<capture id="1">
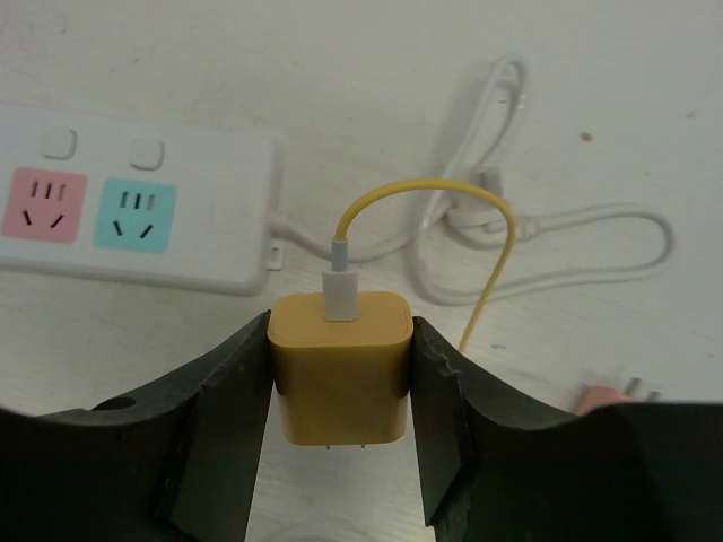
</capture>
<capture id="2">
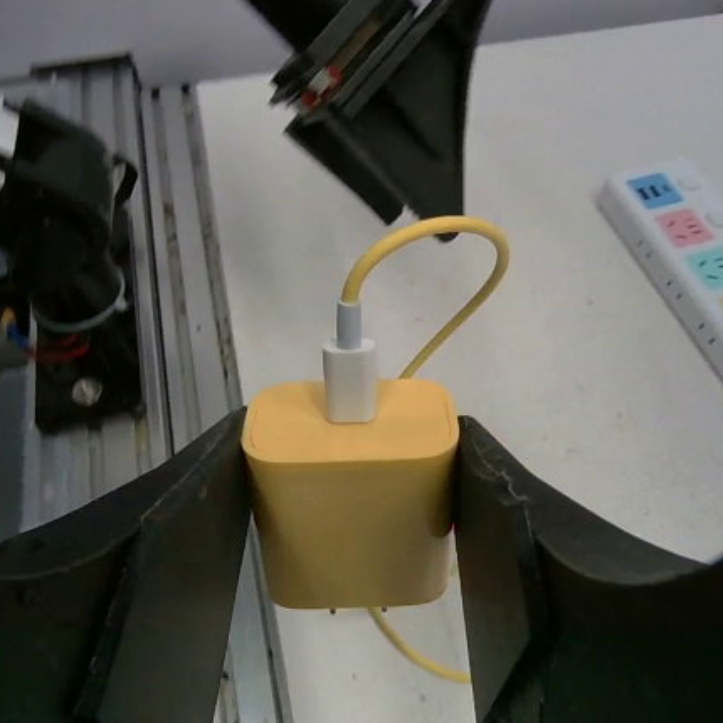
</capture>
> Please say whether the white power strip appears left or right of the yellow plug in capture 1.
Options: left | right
left
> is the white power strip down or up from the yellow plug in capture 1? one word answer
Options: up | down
up
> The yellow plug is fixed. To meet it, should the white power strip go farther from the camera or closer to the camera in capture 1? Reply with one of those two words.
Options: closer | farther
closer
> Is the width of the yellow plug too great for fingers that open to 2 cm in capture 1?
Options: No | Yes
Yes
